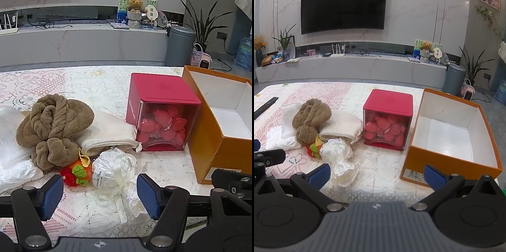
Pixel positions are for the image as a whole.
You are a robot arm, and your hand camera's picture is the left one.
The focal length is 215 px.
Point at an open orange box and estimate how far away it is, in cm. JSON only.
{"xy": [234, 131], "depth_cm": 47.8}
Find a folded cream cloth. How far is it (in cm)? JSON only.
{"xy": [110, 131], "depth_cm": 36.2}
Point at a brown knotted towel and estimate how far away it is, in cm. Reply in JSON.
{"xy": [55, 127], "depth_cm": 33.5}
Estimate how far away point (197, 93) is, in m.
0.40
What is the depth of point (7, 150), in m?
0.35
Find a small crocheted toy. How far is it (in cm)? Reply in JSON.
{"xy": [76, 173], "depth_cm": 32.0}
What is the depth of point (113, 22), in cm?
187.2
